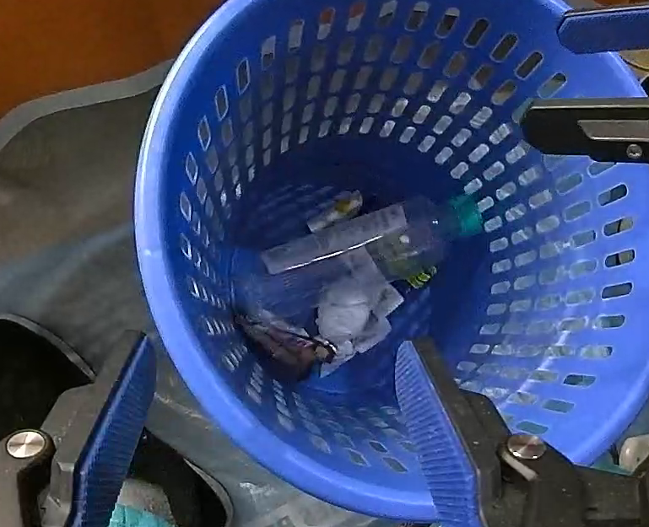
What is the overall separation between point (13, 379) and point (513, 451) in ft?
1.337

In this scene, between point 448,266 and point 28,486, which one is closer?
point 28,486

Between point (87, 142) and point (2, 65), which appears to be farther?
point (87, 142)

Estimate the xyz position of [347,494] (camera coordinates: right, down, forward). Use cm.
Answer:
(0.9, 8.2, 17.1)

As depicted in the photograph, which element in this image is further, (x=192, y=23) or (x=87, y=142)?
(x=87, y=142)

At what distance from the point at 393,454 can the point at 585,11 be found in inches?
8.35

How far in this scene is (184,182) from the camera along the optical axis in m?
0.212

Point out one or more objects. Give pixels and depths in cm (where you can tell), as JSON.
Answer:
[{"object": "clear plastic bottle", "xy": [380, 235]}, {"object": "dark wrapper", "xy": [283, 346], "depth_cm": 39.4}, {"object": "blue slotted wastebasket", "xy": [151, 203], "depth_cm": 17.6}]

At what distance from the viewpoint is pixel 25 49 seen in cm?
23.2

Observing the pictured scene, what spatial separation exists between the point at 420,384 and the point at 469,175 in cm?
30.1

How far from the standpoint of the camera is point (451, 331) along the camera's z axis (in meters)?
0.416

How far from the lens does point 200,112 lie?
20.9 cm

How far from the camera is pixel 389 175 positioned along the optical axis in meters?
0.427

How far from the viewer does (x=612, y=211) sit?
0.260 m

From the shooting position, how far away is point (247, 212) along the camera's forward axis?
1.348 feet

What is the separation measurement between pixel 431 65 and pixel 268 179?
16.3 cm

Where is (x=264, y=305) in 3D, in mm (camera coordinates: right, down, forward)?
(-46, 33, 403)

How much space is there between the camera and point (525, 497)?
0.074m
